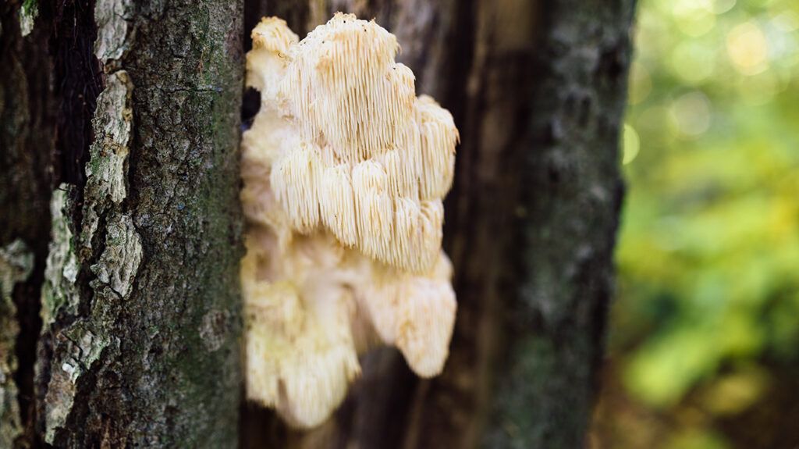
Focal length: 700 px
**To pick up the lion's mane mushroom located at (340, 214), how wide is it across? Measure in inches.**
about 4.7 in

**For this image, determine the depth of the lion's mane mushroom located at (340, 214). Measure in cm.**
about 39.4 cm

